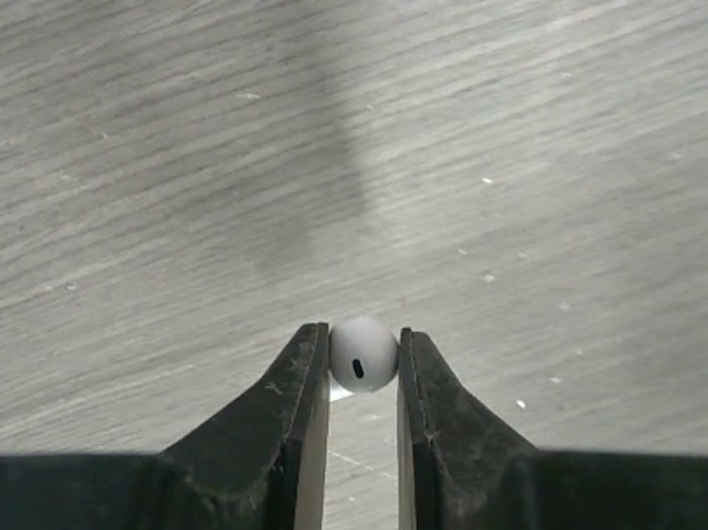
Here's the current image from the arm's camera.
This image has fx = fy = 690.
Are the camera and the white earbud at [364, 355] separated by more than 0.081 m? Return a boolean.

true

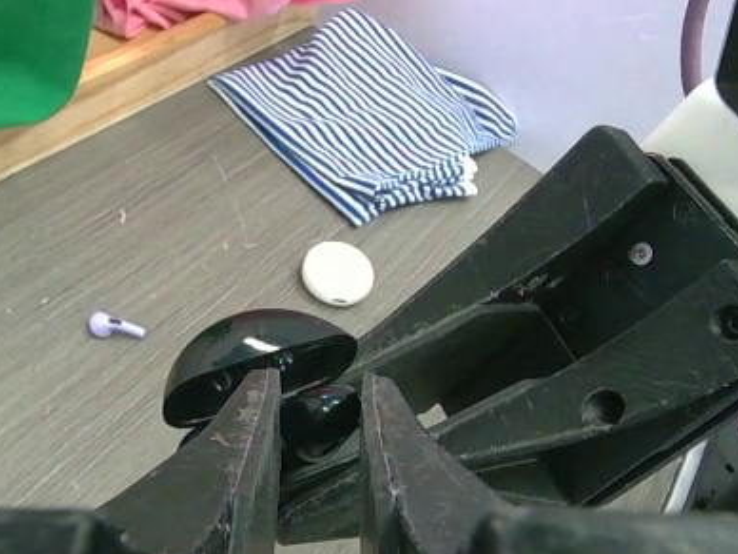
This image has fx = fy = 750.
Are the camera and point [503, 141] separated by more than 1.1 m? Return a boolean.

false

